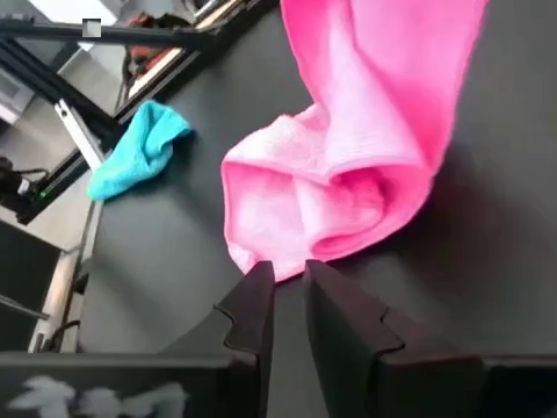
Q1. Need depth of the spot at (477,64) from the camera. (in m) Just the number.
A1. 0.254

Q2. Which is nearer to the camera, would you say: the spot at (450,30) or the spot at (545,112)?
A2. spot at (450,30)

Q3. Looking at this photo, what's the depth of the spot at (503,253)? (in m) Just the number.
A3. 0.182

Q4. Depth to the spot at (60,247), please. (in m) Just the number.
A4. 2.827

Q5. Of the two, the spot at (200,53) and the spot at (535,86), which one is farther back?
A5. spot at (200,53)

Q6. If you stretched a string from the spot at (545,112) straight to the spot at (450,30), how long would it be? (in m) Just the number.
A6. 0.095

